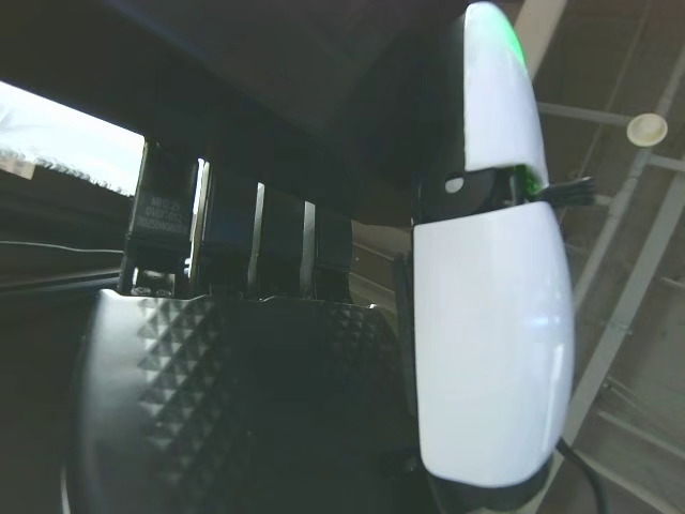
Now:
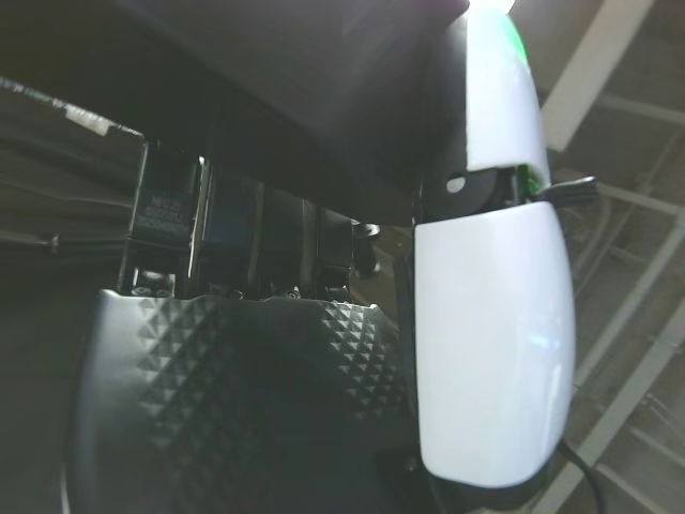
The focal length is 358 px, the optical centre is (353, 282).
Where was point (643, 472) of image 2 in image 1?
[615, 453]
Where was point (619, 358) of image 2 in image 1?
[577, 345]
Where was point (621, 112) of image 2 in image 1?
[547, 116]
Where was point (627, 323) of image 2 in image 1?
[580, 312]
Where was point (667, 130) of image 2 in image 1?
[589, 128]
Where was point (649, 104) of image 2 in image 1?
[570, 106]
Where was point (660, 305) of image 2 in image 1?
[607, 291]
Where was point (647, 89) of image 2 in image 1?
[567, 93]
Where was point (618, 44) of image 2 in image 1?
[536, 54]
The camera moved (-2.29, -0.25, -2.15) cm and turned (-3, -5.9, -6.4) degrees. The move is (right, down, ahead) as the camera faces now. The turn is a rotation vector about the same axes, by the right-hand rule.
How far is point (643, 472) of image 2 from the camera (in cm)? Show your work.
In image 1: (615, 453)
Lens distortion: too large to triangulate
Depth by eye ≈ 182.2 cm
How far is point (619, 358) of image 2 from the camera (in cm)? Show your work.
In image 1: (577, 345)
Lens distortion: small
With the camera's turn undone = (577, 345) rotated by (3, 5.9, 6.4) degrees = (621, 358)
Parallax in x = 621 − 619 = 2 px, too small to triangulate
Depth by eye ≈ 194.3 cm
